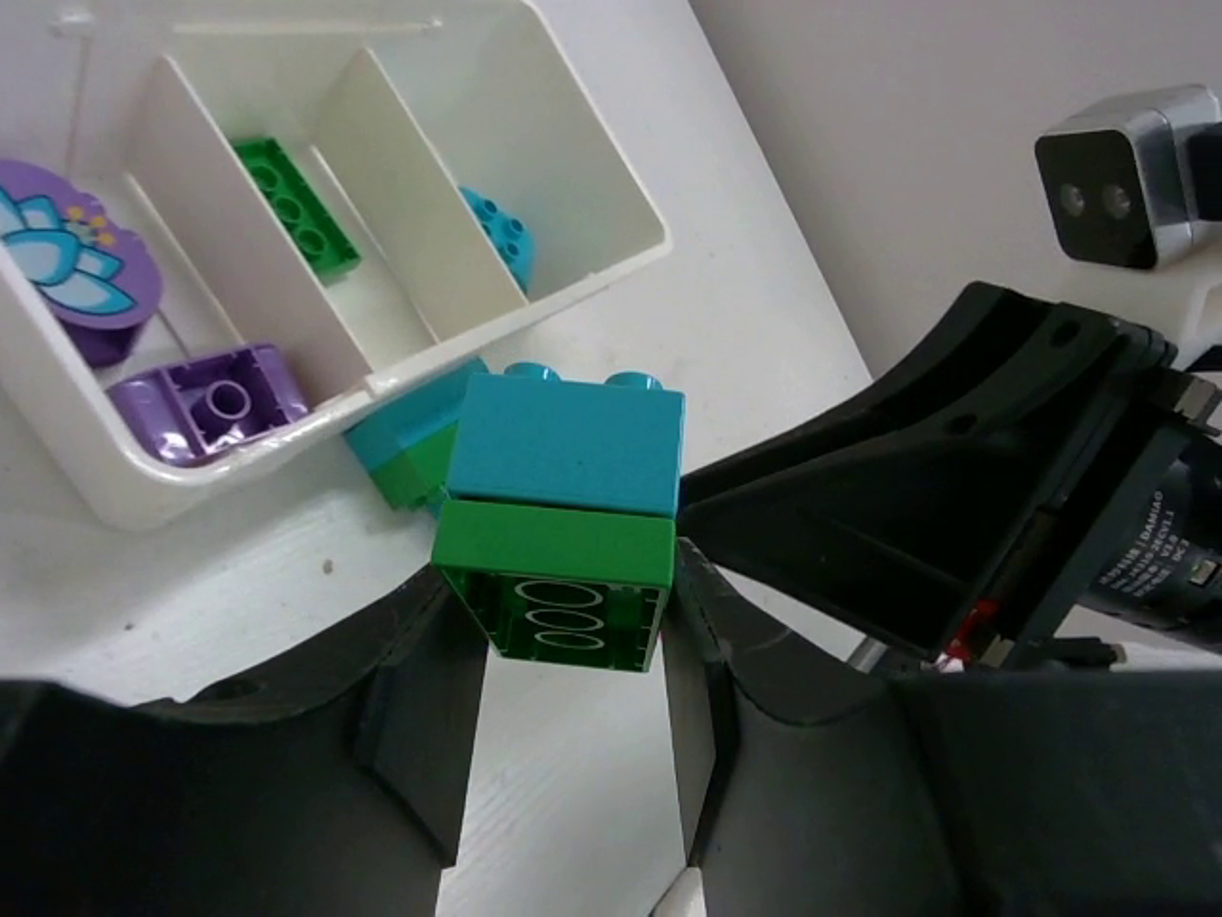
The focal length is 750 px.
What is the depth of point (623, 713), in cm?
37.2
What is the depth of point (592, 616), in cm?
13.1
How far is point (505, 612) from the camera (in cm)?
13.2
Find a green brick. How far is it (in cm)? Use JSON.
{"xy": [604, 558], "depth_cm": 10.1}
